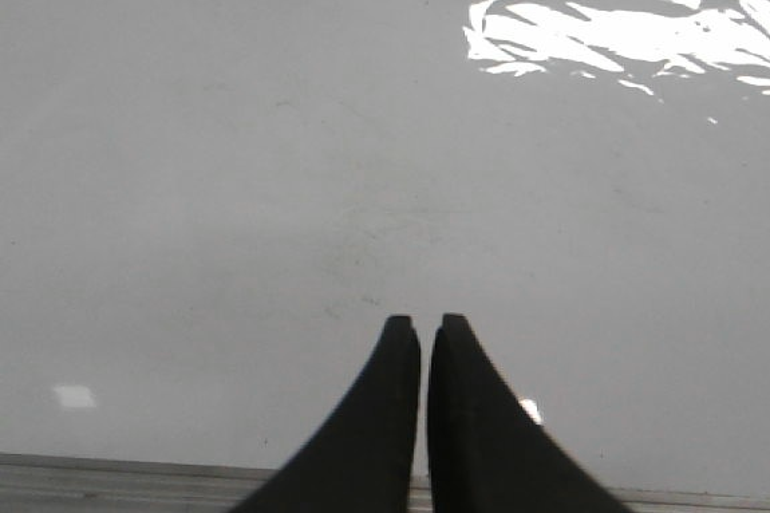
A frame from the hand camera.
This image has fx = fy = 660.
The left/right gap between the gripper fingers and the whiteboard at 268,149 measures 49 millimetres left.
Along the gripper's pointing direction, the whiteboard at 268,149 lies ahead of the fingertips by 100 millimetres.
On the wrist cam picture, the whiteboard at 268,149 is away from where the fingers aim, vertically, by 7 millimetres up.
